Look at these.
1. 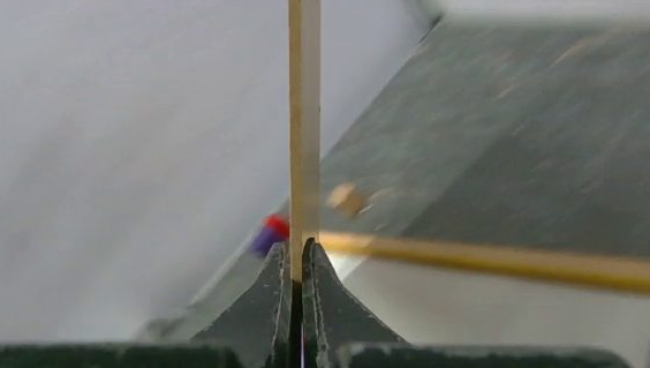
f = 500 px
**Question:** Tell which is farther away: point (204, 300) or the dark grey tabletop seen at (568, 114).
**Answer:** Point (204, 300).

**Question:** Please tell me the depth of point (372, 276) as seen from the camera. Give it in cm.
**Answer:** 54.7 cm.

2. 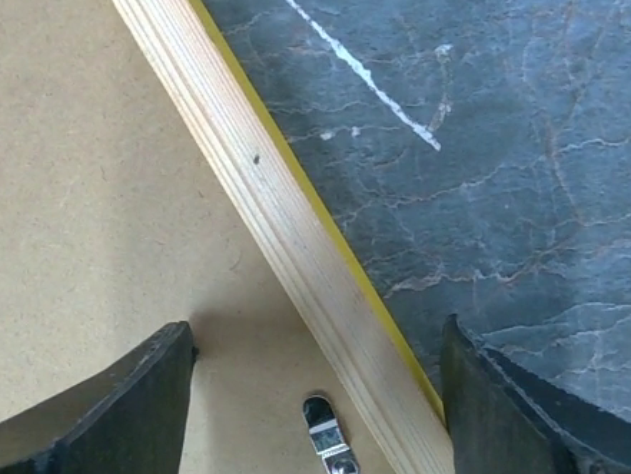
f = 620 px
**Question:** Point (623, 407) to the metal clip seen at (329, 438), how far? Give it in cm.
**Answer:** 7.3 cm.

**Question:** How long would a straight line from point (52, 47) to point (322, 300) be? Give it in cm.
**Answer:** 9.3 cm.

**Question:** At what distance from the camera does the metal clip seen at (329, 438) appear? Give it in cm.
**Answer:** 15.1 cm.

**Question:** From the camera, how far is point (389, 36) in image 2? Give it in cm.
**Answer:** 15.4 cm.

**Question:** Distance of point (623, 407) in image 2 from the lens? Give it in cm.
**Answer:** 14.9 cm.

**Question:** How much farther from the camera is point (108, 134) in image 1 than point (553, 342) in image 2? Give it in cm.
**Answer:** 57.9 cm.

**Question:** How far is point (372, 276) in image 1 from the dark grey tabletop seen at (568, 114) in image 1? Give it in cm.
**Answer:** 26.0 cm.

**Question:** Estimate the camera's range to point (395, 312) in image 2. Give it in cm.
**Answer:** 15.6 cm.

